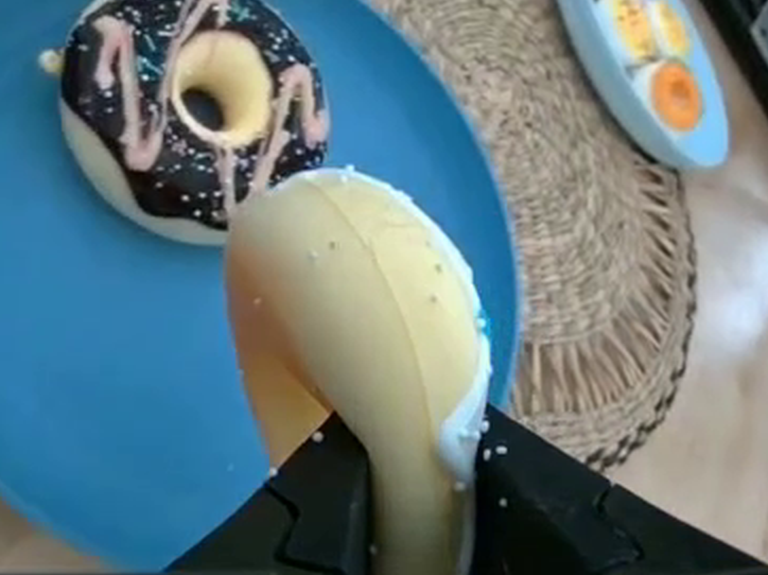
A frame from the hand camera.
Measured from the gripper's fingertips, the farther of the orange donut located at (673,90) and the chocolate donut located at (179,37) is the orange donut.
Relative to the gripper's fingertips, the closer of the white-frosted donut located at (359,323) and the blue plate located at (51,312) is the white-frosted donut.
